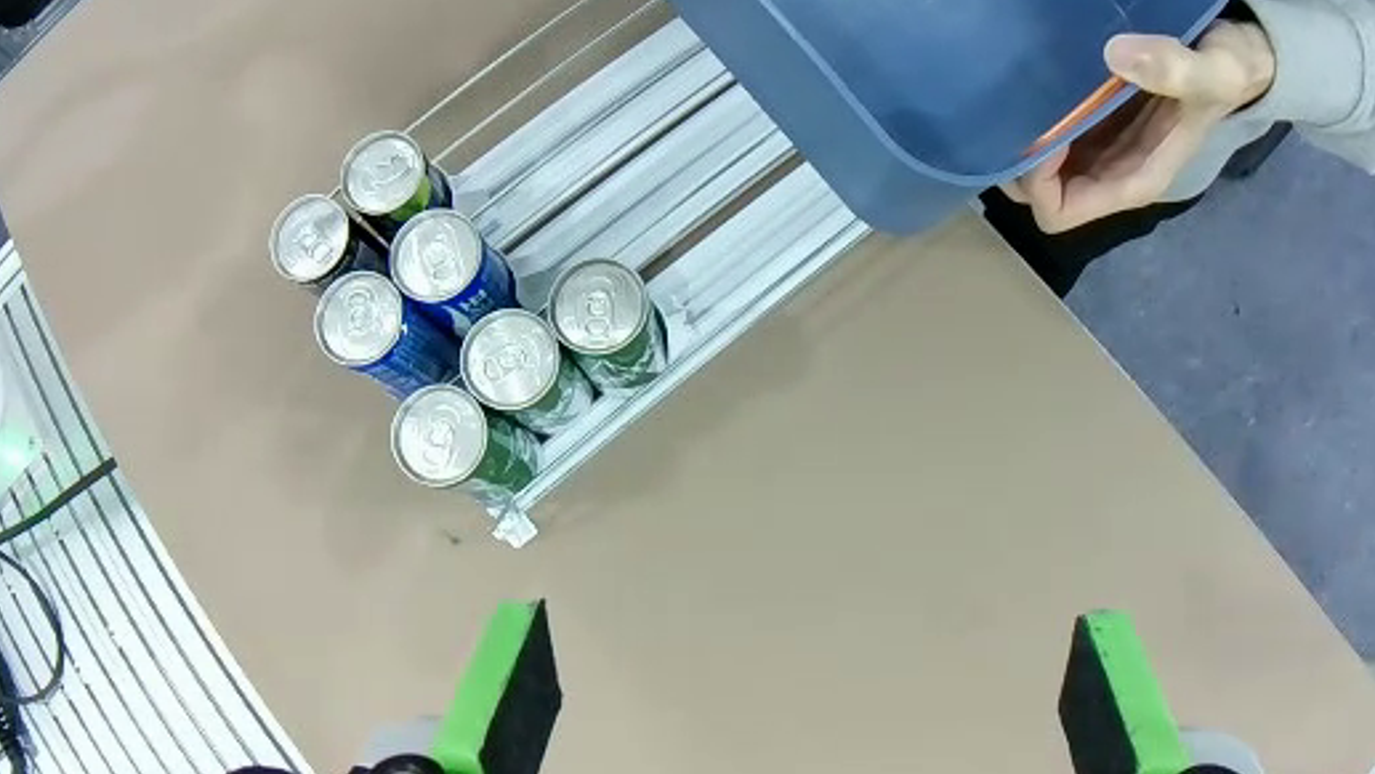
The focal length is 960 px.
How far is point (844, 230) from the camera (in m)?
0.636
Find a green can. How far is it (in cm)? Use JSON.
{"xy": [610, 323], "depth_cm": 47.9}
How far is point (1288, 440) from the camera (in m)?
1.556
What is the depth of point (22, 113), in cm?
63.6
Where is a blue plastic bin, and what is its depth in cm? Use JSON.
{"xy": [916, 43], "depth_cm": 43.5}
